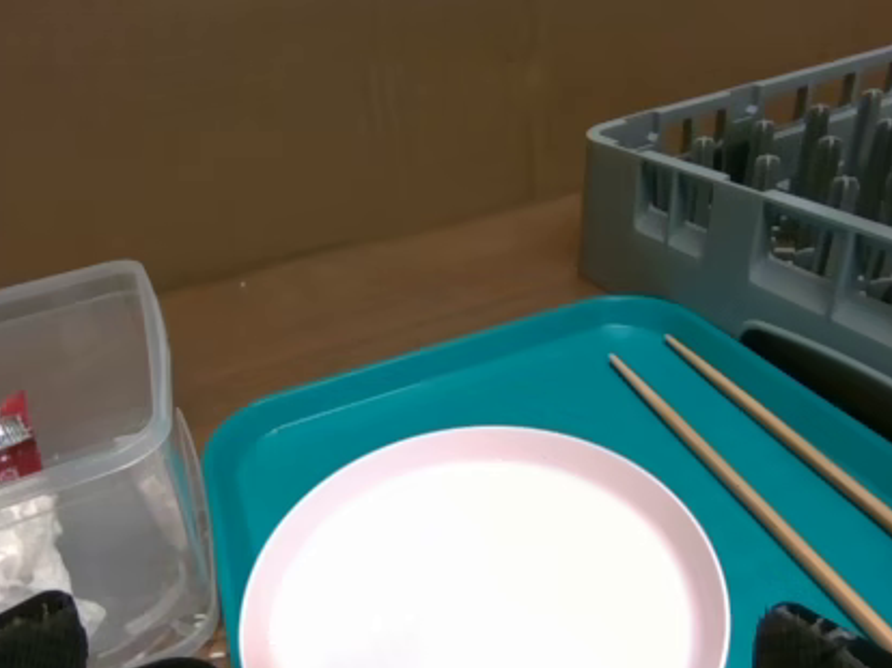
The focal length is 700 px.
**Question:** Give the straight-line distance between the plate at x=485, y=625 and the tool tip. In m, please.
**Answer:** 0.195 m

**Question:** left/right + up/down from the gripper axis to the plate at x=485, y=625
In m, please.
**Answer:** right 0.026 m, down 0.137 m

